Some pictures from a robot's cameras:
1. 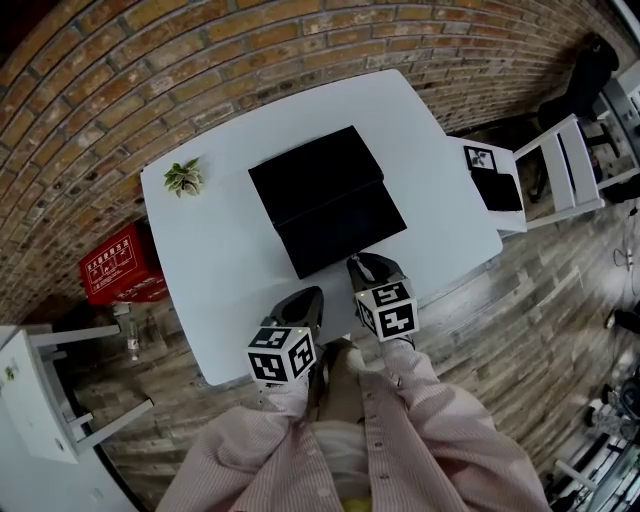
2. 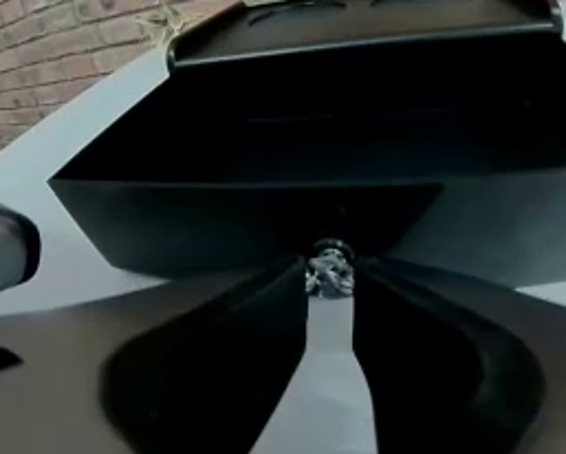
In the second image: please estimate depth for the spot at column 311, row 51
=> approx. 0.168 m
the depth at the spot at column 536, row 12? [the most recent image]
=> approx. 0.125 m
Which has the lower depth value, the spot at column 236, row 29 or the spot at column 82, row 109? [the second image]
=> the spot at column 236, row 29
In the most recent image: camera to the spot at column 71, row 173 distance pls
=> approx. 0.151 m
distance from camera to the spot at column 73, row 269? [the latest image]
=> approx. 0.205 m
